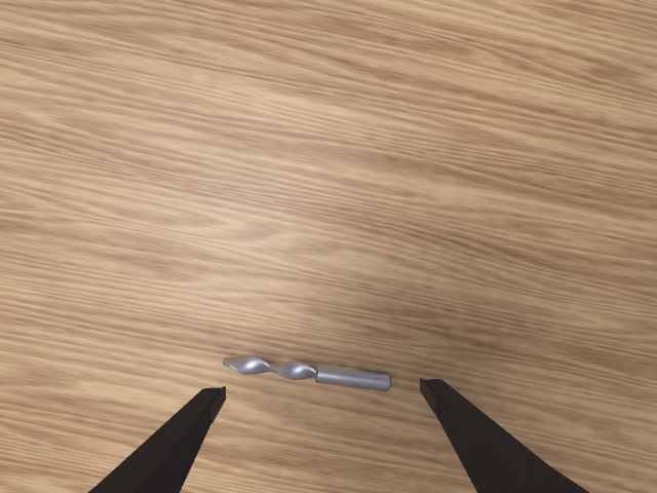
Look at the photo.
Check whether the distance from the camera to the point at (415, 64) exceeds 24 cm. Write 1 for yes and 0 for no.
0
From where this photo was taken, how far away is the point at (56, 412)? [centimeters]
16.6
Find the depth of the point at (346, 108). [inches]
6.6
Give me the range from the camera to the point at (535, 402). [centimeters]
17.3
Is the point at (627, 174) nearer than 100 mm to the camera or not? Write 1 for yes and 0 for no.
0
